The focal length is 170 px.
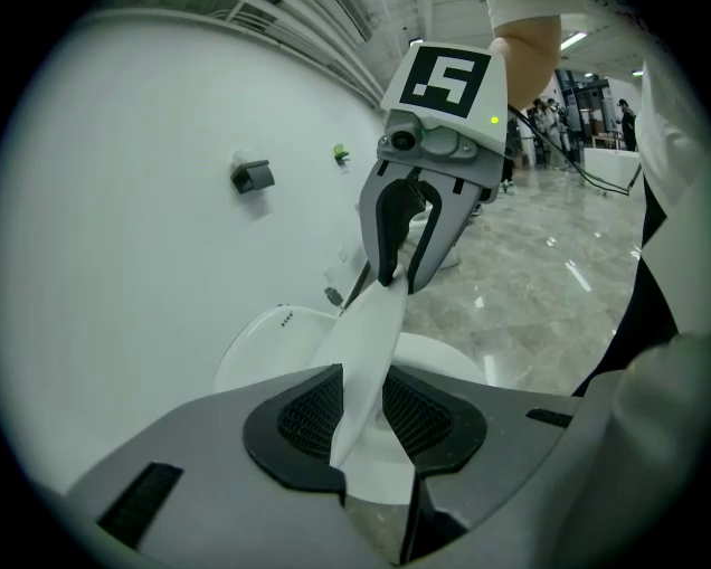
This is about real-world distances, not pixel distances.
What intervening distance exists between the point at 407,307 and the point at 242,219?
105.0 cm

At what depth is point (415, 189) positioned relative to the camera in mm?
134

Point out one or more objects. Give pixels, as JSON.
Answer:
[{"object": "seat", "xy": [445, 360]}]

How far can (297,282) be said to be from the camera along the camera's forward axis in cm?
90.9

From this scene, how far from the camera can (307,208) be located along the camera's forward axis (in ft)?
3.425

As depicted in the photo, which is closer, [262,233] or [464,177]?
[464,177]

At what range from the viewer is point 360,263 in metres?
1.546

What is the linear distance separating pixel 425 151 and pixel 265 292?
79.9 cm

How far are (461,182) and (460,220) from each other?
0.031 m

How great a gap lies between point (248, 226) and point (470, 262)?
4.717ft

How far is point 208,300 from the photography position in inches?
20.44

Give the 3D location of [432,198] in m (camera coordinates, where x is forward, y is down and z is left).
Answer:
(0.119, -0.069, -0.061)

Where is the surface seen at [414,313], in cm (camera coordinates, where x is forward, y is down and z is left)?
(101.6, 18.3, -36.6)

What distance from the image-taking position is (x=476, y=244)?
125.5cm

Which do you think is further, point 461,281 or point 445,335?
point 461,281

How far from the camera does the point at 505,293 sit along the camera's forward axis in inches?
31.11

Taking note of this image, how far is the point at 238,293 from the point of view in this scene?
626mm

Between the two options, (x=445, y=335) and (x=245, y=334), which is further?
(x=445, y=335)
